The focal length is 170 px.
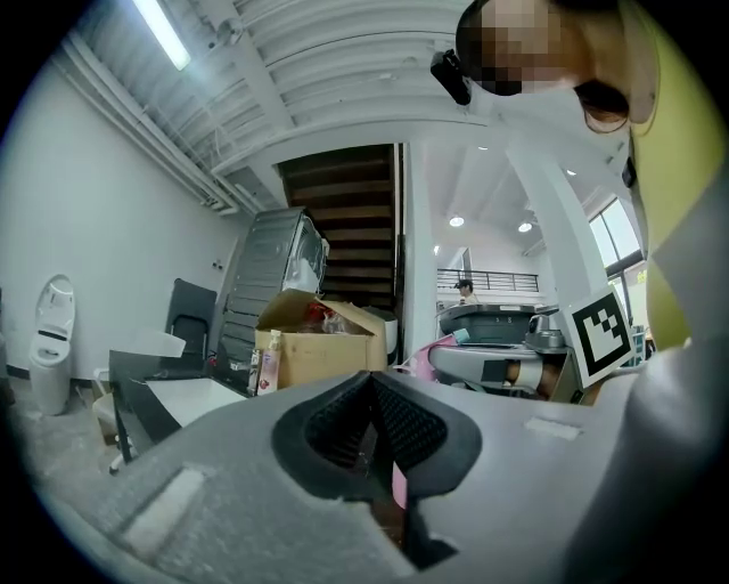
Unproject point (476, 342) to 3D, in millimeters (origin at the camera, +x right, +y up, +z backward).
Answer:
(553, -271, -762)

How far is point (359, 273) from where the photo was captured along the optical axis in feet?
7.788

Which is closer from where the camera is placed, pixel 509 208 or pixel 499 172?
pixel 499 172

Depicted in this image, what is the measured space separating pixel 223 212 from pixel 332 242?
176.0cm

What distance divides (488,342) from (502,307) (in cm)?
19.4

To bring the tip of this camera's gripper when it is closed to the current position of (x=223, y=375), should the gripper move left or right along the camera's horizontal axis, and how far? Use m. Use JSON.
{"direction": "left", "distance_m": 0.666}

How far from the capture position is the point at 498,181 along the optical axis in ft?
12.161

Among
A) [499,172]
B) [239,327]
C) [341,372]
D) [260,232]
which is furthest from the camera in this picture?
[499,172]

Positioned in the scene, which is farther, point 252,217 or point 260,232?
point 252,217

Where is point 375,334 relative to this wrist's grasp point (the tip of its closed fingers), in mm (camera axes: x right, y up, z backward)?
(20, -100, -454)

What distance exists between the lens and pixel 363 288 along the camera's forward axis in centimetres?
251.5

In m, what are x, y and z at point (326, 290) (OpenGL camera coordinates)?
(-0.632, -0.018, -2.630)

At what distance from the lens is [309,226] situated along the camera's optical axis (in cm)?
126.7

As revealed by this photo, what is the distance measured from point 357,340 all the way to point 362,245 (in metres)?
1.740

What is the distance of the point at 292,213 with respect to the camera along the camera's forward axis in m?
1.159

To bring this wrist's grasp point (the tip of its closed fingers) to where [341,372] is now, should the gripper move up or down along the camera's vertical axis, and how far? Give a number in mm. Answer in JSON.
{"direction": "down", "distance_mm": 229}

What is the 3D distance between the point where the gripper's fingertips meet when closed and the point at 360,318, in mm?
562

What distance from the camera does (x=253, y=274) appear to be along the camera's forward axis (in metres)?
1.070

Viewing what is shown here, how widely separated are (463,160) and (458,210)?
73.45 inches

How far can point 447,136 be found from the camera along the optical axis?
1.028 metres

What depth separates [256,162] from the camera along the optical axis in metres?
1.363

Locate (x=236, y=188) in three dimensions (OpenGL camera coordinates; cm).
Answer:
(-161.9, 124.6, -164.7)

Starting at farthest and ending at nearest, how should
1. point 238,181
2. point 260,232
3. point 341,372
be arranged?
point 238,181 > point 260,232 > point 341,372

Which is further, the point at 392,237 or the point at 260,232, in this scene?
the point at 392,237

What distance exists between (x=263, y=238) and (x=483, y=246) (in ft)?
23.823

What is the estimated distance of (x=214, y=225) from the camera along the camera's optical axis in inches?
78.21

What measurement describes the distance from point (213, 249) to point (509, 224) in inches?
327.98
